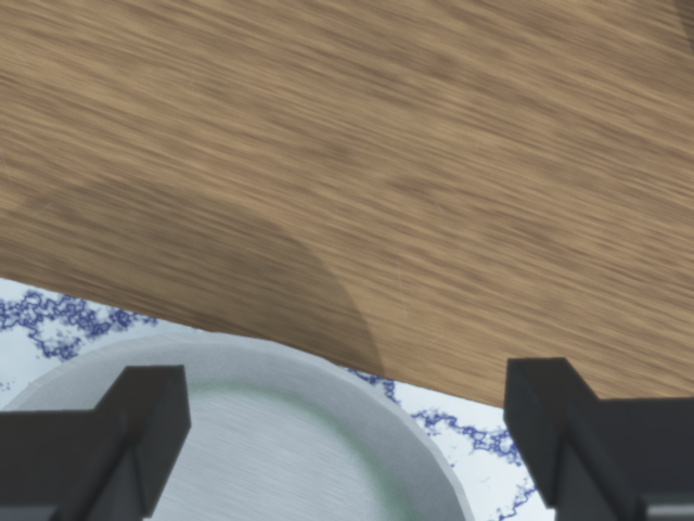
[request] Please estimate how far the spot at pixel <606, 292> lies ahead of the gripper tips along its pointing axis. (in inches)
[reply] Roughly 3.7 in.
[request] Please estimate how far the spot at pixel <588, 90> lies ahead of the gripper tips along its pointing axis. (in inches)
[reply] Roughly 3.8 in.
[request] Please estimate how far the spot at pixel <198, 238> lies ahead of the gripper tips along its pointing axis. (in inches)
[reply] Roughly 4.0 in.
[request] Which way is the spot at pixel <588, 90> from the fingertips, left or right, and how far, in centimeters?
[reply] 8.3 cm to the right to line up with the spot at pixel <588, 90>.
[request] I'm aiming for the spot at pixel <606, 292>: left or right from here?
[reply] Should be right.
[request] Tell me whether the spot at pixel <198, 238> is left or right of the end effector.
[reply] Left, as far as I can tell.
